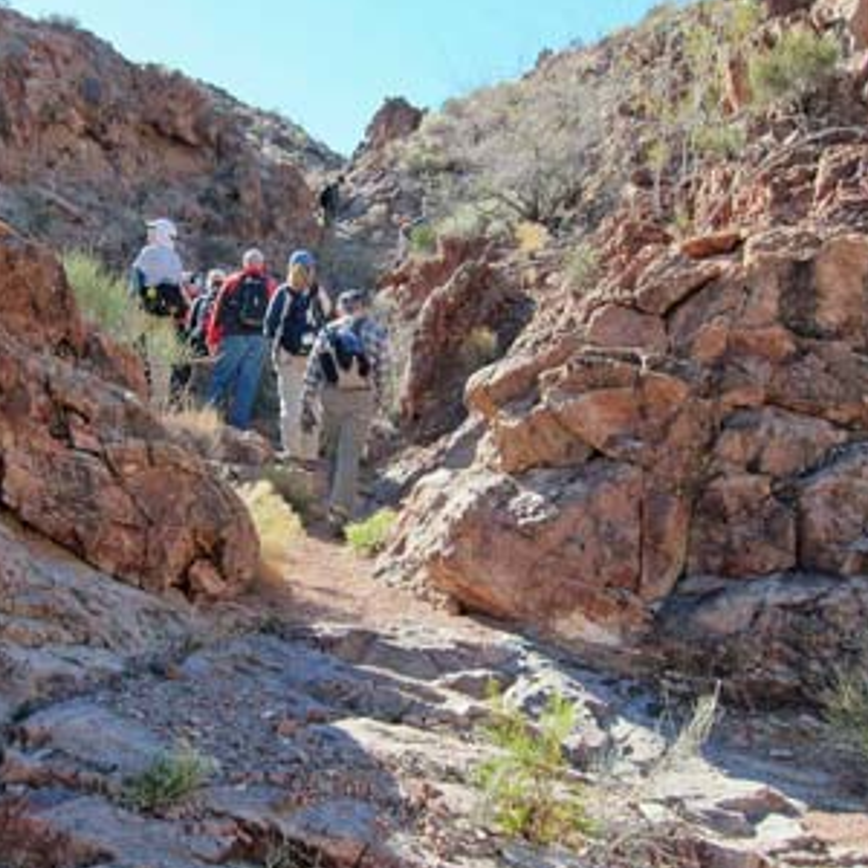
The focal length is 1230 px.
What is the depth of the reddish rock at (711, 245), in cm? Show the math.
Opposite edges: (679, 251), (744, 238)
Real span ≈ 38.1 cm
Span in the image = √((744 - 679)² + (251 - 238)²) = 66 px
Distance from the camera = focal length · real span / span in the image = 1230 · 38.1 / 66 = 710.0 cm
